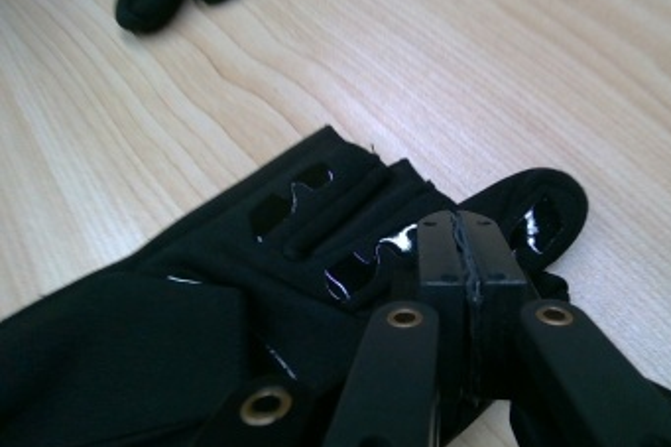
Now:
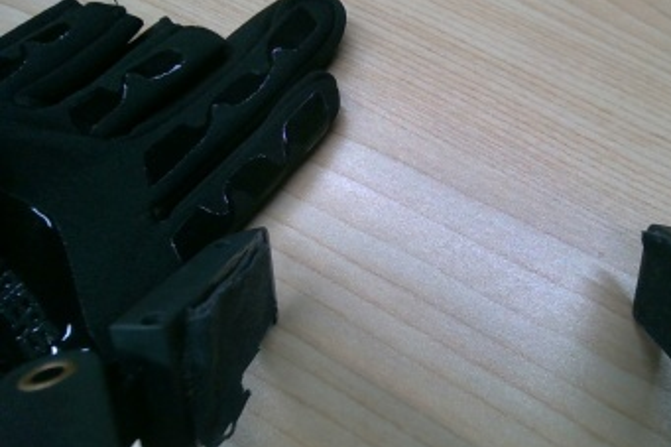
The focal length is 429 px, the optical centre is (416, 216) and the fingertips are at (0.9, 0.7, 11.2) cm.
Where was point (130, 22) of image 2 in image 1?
[382, 173]
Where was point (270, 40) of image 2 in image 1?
[512, 233]
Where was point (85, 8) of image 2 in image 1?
[344, 149]
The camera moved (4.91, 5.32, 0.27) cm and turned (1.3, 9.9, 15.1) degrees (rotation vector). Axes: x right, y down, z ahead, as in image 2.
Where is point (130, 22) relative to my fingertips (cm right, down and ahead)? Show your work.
Match in image 1: (382, 173)
Lens distortion: small
Without the rotation = (382, 173) rotated by (-1.3, -9.9, -15.1) degrees = (297, 202)
Disparity in y = 202 - 22 = 180 px
Pixels from centre = 202 - 216 = -14 px
Depth = (focal length * move down - pixels from centre * move ahead) / disparity = (429 * 5.32 - (-14) * 0.27) / 180 = (2282.28 - (-3.78)) / 180 = 2286.06 / 180 = 12.7 cm
Right of the camera = (x - centre x) * depth / focal length = (130 - 416) * 12.7 / 429 = -8.5 cm
Down from the camera = (y - centre y) * depth / focal length = (22 - 216) * 12.7 / 429 = -5.7 cm
Offset = (right, down, depth) - fingertips = (-8.5, -5.7, 12.7) - (0.9, 0.7, 11.2) = (-9.4, -6.4, 1.5) cm
Would closing now pinch that exact spot? no
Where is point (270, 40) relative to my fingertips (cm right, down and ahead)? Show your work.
Match in image 1: (512, 233)
Lens distortion: small
Without the rotation = (512, 233) rotated by (-1.3, -9.9, -15.1) degrees = (440, 227)
Disparity in y = 227 - 40 = 187 px
Pixels from centre = 227 - 216 = 11 px
Depth = (focal length * move down - pixels from centre * move ahead) / disparity = (429 * 5.32 - 11 * 0.27) / 187 = (2282.28 - 2.97) / 187 = 2279.31 / 187 = 12.2 cm
Right of the camera = (x - centre x) * depth / focal length = (270 - 416) * 12.2 / 429 = -4.2 cm
Down from the camera = (y - centre y) * depth / focal length = (40 - 216) * 12.2 / 429 = -5.0 cm
Offset = (right, down, depth) - fingertips = (-4.2, -5.0, 12.2) - (0.9, 0.7, 11.2) = (-5.1, -5.7, 1.0) cm
Would closing now pinch that exact spot? no
